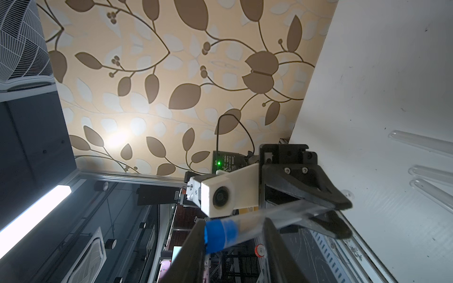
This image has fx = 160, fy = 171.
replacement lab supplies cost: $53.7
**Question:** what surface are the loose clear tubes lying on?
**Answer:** a white tabletop

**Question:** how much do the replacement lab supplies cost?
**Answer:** they cost $53.7.

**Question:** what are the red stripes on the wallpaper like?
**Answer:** the wallpaper doesn't have red stripes, it has brown leaves and stems on a beige background.

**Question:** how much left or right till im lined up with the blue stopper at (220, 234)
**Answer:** 0.6 centimeters to the left

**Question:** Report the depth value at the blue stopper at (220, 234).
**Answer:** 9.4 centimeters

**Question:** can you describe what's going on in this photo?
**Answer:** it's a sideways view of a room with leaf-patterned wallpaper and a white tabletop. a dark gripper is by a clear tube with a blue cap, and more clear tubes are lying on the table. there's a bright strip light and some dark equipment in the background too.

